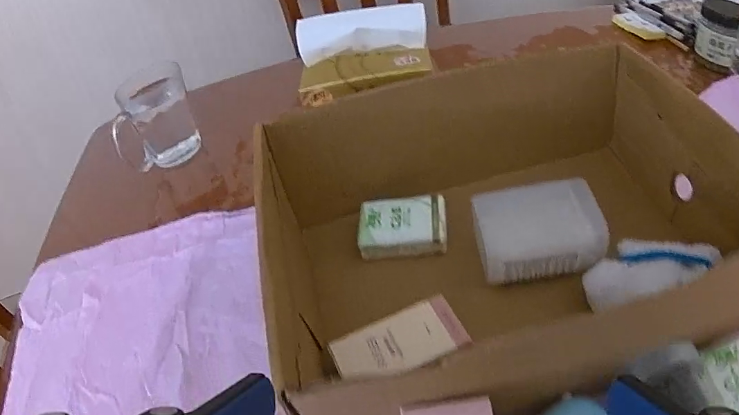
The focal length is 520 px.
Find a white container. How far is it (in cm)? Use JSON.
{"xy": [537, 231], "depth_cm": 33.1}
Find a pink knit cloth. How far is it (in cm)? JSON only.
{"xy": [141, 321], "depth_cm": 35.3}
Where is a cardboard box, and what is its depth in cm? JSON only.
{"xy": [599, 115], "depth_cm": 41.0}
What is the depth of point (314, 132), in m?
0.35
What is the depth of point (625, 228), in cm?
37.6
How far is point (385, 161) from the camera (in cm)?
38.2
